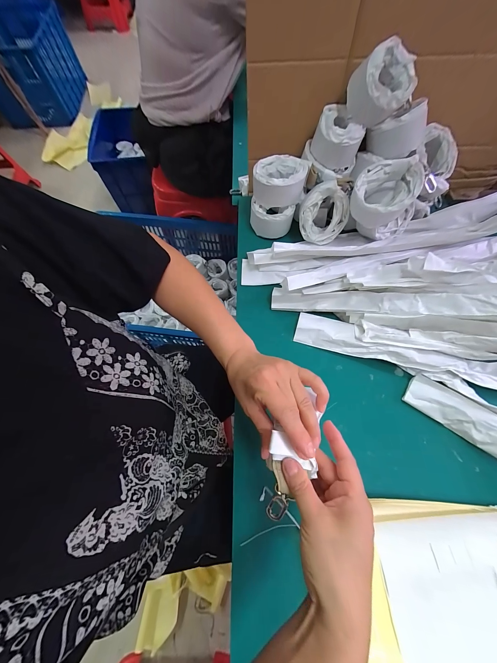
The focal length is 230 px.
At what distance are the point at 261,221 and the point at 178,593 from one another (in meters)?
1.219

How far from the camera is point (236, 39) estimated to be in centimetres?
55.2

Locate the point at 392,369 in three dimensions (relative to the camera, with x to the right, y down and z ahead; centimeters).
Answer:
(24.5, 6.4, 39.7)

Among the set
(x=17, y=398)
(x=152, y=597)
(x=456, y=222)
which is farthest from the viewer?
(x=152, y=597)

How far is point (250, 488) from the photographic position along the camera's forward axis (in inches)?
13.33

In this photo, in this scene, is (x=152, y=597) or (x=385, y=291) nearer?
(x=385, y=291)

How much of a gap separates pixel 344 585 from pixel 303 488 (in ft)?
0.206

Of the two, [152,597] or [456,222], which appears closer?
[456,222]

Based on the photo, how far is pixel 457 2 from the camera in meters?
0.379

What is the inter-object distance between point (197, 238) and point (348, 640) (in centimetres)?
111.0

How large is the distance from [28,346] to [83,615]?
1.141 ft

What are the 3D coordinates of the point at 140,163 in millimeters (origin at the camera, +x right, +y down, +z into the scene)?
(-542, -842, 1173)

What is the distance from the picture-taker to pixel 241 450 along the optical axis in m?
0.357

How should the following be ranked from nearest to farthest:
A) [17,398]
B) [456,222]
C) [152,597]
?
[17,398] → [456,222] → [152,597]

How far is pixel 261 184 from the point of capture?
1.359 feet

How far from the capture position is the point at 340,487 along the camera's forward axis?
21.7cm

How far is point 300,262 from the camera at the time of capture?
0.442 meters

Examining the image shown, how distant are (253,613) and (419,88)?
2.701 ft

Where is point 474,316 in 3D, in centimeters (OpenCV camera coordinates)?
(33.2, -2.1, 34.4)

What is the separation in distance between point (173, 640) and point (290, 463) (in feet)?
3.669

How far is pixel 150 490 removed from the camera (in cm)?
21.7

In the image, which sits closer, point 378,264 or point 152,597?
point 378,264

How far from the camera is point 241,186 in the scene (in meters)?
0.543
